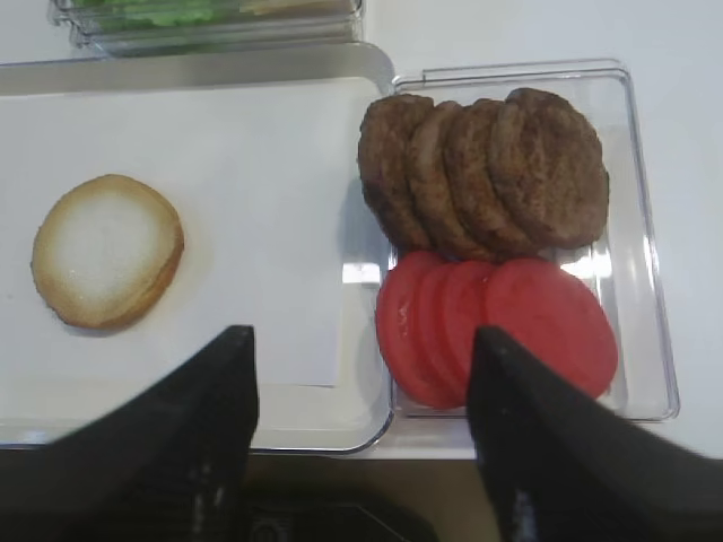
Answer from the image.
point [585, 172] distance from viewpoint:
32 cm
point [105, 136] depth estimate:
39 cm
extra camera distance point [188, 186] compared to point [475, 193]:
9 cm
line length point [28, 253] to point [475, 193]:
29 cm
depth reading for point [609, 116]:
33 cm
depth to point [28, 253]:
37 cm
